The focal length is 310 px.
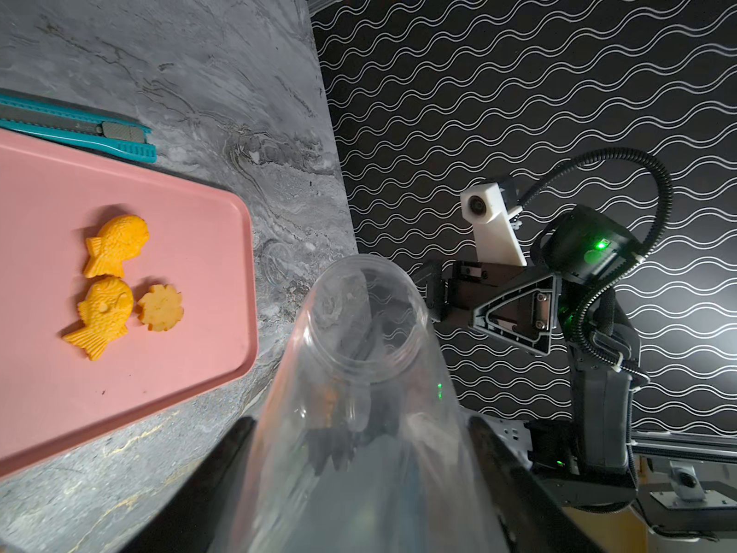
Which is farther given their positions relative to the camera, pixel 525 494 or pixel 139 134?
pixel 139 134

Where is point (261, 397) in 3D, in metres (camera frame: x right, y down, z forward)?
(-0.148, 0.155, 0.433)

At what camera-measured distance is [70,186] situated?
0.800 ft

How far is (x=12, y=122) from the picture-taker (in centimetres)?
21.2

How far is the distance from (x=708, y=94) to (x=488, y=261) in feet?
1.74

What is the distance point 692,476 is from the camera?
2.126ft

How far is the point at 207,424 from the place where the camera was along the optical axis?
352 millimetres

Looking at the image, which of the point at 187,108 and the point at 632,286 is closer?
the point at 187,108

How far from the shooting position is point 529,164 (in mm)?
626

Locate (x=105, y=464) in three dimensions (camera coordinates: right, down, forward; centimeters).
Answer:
(-22.0, 14.7, 26.2)

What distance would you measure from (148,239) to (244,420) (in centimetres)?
28.1

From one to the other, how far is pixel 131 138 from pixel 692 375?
3.185 feet

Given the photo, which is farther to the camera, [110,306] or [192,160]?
[192,160]

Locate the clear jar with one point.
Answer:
[358,383]

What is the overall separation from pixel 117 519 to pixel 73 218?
24.0 cm

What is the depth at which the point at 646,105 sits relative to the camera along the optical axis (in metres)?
0.54

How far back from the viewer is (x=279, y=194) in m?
0.50

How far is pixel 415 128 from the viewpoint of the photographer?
685mm
